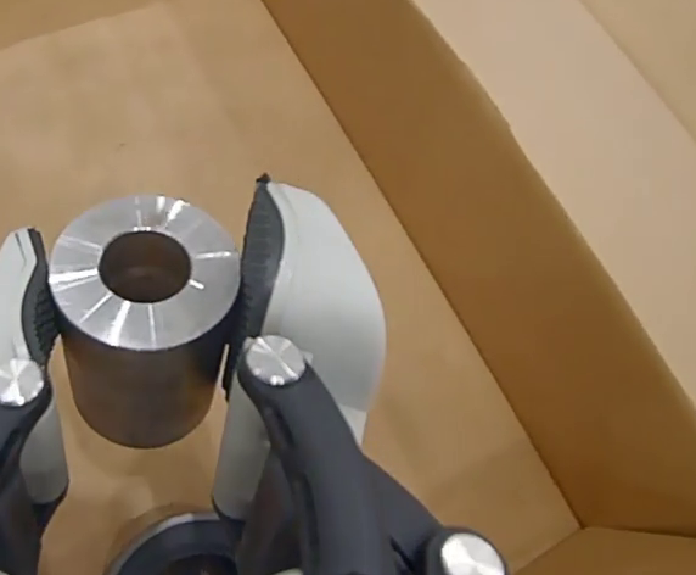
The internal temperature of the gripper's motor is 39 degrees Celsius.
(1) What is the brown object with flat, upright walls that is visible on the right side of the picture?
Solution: It is a cardboard box.
(2) Point column 449, row 182 to the steel sleeve at column 142, row 329, how far?
Solution: The estimated distance from the steel sleeve at column 142, row 329 to point column 449, row 182 is 14.5 centimetres.
(3) distance from camera to the steel sleeve at column 142, row 329?
Solution: The camera's distance to the steel sleeve at column 142, row 329 comes out to 10.2 centimetres.
(4) How far do you reckon point column 15, row 322 is from point column 582, row 223?
Solution: The actual distance between point column 15, row 322 and point column 582, row 223 is close to 16.3 centimetres.
(5) I need the actual distance from point column 79, row 197 to point column 50, row 564, not the on-screen one.
Solution: Taking depth into account, point column 79, row 197 and point column 50, row 564 are 12.8 centimetres apart.
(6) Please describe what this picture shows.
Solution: The picture shows a robotic gripper with grey and black fingers positioned around a hollow metal cylinder inside a brown cardboard box.
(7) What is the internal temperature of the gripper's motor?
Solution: The internal temperature of the gripper's motor is 39 degrees Celsius.
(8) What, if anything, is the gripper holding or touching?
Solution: The gripper is holding a metal cylinder with a round hole through its centre.
